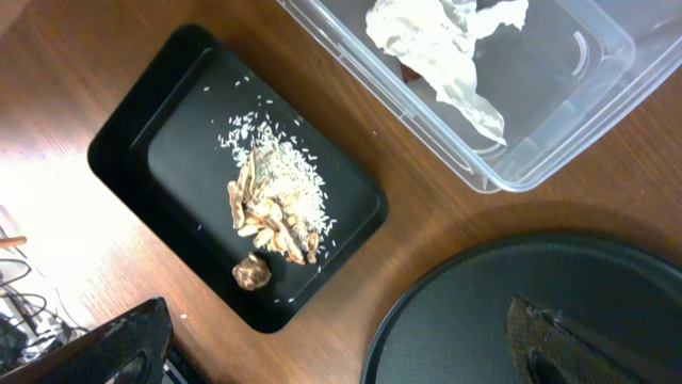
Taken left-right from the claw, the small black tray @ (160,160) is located 20.2 cm to the left.
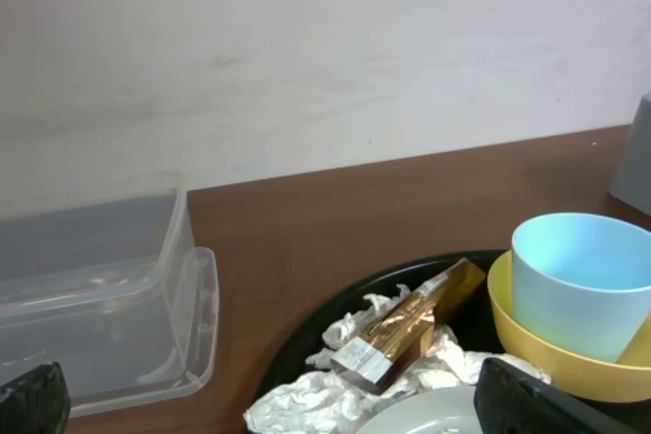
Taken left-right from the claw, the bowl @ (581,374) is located 17.2 cm to the right.
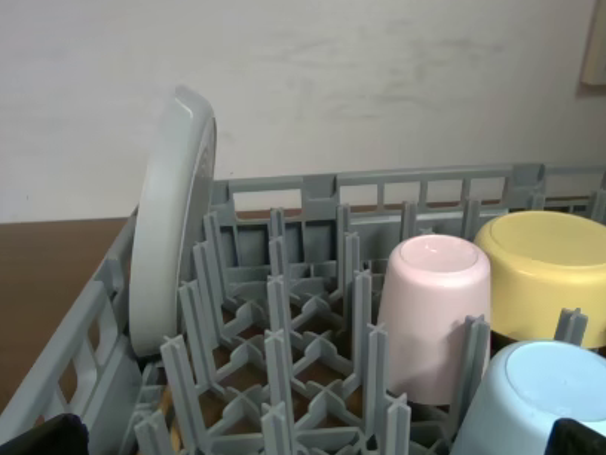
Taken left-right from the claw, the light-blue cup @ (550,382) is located 9.2 cm to the right.
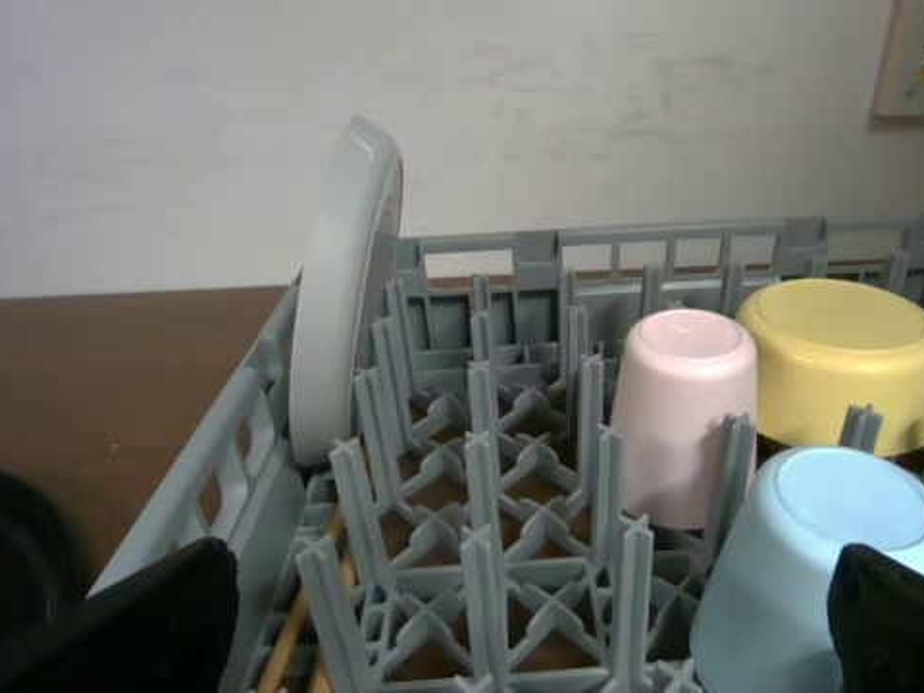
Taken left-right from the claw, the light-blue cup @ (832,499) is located 9.2 cm to the right.
